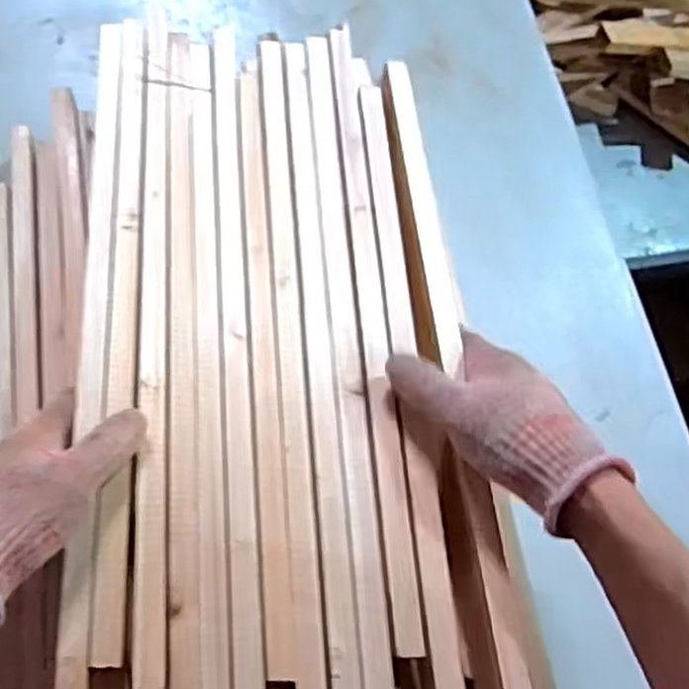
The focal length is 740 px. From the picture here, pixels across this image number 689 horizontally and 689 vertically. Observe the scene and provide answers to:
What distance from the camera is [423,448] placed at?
1.582ft

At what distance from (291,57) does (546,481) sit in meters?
0.386

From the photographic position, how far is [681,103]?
109.7cm

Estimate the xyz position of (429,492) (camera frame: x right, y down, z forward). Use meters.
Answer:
(0.050, 0.093, 0.470)

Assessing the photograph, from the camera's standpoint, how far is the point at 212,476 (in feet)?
1.480

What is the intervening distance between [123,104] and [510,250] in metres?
0.361

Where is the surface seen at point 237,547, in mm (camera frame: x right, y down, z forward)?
(-65, 122, 435)

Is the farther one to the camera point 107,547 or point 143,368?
point 143,368

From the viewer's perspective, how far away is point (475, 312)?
0.690 m

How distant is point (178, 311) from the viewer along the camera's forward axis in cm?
49.3

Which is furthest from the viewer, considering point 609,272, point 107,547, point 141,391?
point 609,272

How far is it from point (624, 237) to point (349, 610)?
781 millimetres

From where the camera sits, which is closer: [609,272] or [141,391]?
[141,391]

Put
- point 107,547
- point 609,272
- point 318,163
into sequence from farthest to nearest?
point 609,272, point 318,163, point 107,547

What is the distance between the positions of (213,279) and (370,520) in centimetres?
19.3

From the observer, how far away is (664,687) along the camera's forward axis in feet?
1.371

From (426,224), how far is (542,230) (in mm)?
199

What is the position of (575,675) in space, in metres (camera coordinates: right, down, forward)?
(0.166, 0.245, 0.567)

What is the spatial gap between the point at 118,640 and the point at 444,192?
19.42 inches

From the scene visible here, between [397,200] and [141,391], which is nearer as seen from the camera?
[141,391]

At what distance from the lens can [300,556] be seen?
0.440m

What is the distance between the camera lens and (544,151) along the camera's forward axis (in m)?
0.741

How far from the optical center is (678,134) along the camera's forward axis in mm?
1108
